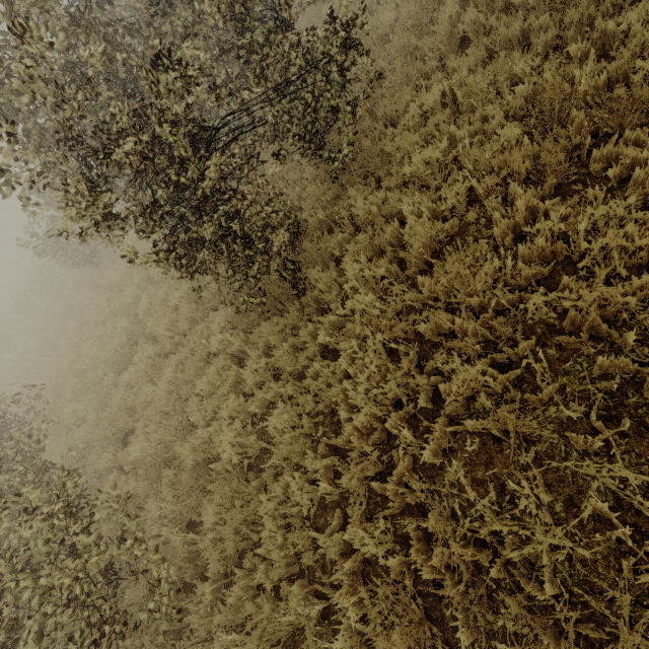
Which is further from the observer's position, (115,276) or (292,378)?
(115,276)

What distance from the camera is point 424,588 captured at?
279cm

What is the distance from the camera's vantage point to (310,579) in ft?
11.8

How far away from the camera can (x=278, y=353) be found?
4.92 meters

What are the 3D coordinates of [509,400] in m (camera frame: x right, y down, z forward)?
(1.79, 0.73, 3.13)

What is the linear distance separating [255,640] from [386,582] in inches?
55.1

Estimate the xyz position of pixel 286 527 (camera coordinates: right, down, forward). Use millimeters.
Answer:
(-475, 2541, 4055)

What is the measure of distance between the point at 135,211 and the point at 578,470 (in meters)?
4.87

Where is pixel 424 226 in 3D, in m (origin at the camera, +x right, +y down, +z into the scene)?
(1.31, -1.29, 4.26)

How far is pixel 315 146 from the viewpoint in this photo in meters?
5.42

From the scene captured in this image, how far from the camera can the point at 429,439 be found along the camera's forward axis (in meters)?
3.14

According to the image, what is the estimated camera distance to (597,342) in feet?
9.57

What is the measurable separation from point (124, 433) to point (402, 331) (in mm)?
7277

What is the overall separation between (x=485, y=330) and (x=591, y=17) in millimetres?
4159

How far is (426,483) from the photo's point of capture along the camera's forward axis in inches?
130

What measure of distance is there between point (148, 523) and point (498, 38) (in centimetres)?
933

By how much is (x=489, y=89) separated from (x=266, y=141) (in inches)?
142

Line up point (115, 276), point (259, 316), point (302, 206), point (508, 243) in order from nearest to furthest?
1. point (508, 243)
2. point (259, 316)
3. point (302, 206)
4. point (115, 276)

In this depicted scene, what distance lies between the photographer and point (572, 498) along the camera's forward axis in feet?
8.54

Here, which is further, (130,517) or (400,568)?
(130,517)

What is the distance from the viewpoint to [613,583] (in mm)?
2299

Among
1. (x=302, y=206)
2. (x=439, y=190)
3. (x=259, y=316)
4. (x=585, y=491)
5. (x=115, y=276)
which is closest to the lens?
(x=585, y=491)

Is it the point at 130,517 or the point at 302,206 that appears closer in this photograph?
the point at 130,517
